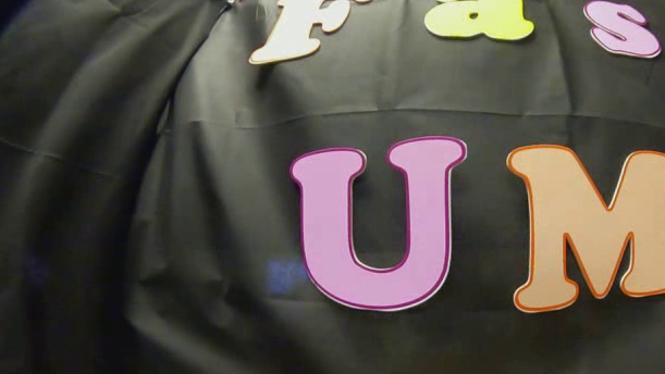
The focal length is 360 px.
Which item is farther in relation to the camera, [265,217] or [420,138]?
[265,217]

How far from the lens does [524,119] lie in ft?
1.783

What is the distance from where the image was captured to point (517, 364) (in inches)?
17.48

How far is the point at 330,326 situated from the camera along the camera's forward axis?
57.5 cm

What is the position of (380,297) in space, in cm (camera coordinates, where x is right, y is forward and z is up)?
(7.5, 54.9, -20.8)

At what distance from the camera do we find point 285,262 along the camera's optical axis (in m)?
0.633

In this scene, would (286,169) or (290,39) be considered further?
(290,39)

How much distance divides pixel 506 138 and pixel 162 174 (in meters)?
0.701

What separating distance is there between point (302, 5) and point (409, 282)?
84.2 centimetres

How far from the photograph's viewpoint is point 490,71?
1.963ft

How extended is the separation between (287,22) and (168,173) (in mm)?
507

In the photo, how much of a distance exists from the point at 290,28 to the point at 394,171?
541 millimetres

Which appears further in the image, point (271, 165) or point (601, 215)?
point (271, 165)

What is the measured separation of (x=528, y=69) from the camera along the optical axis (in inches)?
22.65

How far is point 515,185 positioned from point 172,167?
0.687 meters

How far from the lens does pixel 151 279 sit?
25.59 inches

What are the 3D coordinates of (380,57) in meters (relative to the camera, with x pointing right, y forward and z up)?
(0.080, 0.693, 0.314)

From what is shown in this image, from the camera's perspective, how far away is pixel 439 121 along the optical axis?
0.598m

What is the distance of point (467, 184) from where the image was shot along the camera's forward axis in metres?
0.538

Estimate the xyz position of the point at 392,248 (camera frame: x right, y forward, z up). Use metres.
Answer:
(0.099, 0.565, -0.116)

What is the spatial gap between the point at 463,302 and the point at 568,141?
1.217ft

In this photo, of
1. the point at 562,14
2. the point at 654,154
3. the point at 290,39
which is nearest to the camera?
the point at 654,154

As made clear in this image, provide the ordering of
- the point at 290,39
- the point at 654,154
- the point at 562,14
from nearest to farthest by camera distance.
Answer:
the point at 654,154 < the point at 562,14 < the point at 290,39
